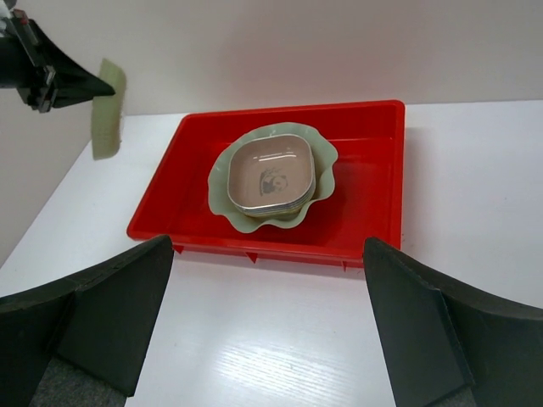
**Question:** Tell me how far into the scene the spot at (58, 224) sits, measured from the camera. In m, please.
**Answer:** 0.735 meters

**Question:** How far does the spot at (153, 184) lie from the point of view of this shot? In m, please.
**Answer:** 0.602 meters

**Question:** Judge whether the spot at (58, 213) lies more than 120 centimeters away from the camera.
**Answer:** No

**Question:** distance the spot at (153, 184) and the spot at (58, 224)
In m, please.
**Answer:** 0.309 meters

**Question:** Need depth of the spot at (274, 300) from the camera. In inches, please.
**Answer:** 19.6 inches

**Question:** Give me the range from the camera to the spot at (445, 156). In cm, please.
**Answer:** 55.6 centimeters

